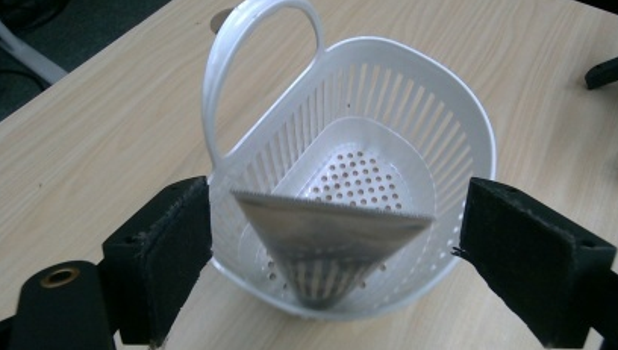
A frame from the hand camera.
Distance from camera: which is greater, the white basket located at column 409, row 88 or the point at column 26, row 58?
The point at column 26, row 58.
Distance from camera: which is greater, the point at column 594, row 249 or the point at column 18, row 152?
The point at column 18, row 152.
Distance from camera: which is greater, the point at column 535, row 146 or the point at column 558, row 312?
The point at column 535, row 146.
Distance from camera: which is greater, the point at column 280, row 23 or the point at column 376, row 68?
The point at column 280, row 23.
